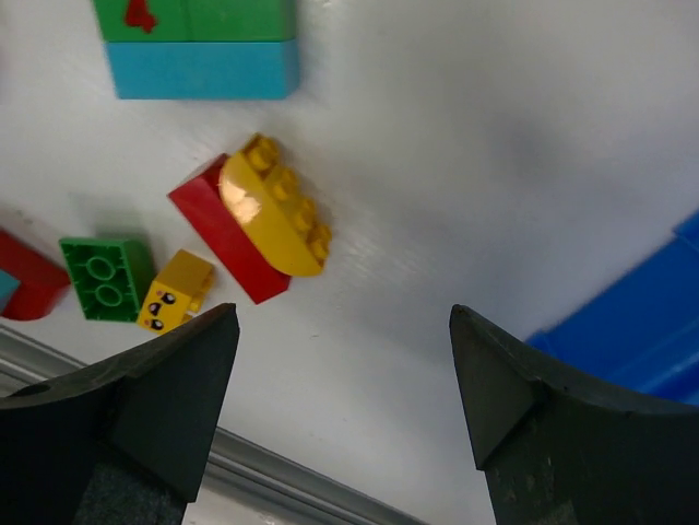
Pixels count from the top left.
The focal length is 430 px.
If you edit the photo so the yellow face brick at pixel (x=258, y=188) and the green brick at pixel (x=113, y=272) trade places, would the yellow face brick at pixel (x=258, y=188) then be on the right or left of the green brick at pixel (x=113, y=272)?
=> Left.
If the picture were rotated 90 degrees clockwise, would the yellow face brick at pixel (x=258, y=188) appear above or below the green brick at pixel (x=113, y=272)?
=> Below.
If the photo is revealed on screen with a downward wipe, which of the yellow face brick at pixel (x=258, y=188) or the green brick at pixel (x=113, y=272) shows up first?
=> The yellow face brick.
